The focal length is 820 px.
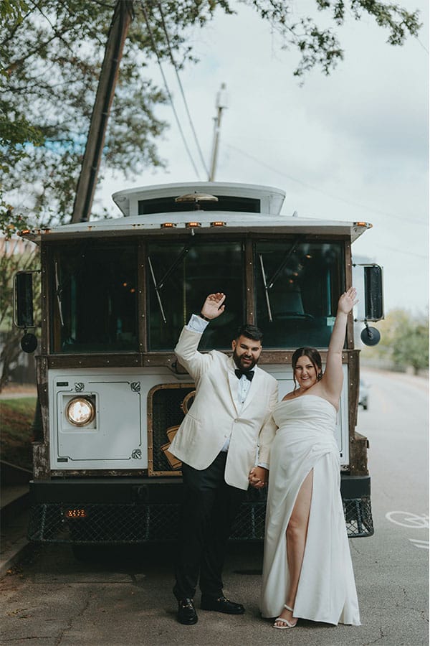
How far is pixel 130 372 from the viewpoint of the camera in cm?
689

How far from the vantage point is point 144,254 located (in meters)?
7.00

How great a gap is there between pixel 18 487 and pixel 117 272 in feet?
16.5

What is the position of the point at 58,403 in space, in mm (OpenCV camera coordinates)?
(-1317, 678, 6902)

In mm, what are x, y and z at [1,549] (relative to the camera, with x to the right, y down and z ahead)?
(-2043, 2167, 7867)

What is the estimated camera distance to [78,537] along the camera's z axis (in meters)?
6.85

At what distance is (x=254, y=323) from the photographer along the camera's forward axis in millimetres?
6922

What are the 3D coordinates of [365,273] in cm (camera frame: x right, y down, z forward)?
(130, -43, 705)

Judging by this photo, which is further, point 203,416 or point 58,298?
point 58,298

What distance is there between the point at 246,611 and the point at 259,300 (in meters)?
2.49

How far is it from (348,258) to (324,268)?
23cm

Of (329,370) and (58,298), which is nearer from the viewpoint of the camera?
(329,370)

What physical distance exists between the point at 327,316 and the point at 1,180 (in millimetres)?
6202

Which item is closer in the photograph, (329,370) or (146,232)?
(329,370)

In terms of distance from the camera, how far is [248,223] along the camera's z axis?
668cm

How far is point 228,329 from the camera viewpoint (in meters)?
6.98

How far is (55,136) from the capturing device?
535 inches

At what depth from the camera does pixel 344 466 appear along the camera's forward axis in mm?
6863

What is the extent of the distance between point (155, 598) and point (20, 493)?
431 centimetres

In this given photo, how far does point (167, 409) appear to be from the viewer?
689cm

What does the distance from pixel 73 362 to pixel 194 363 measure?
1440 millimetres
